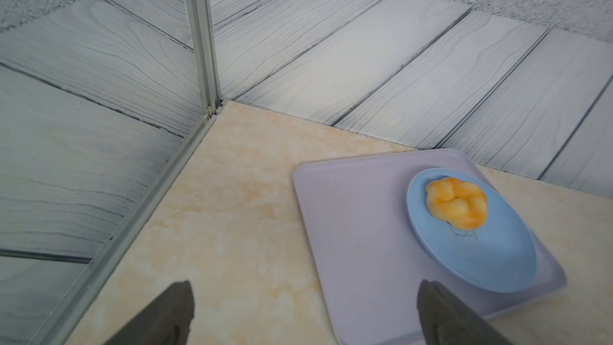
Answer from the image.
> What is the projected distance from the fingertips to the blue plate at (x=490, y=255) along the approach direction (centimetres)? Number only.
19.2
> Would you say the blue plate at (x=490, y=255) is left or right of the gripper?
right
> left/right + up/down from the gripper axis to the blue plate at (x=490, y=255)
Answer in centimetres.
right 28.8 / down 21.1
